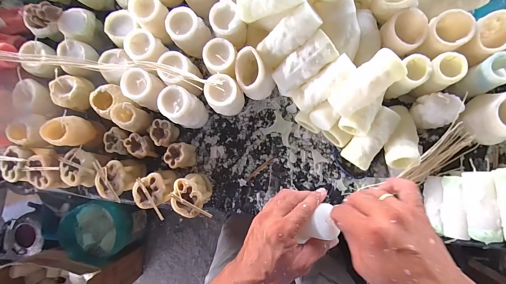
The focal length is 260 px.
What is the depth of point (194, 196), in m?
0.485
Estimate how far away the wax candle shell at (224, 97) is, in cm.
49.5
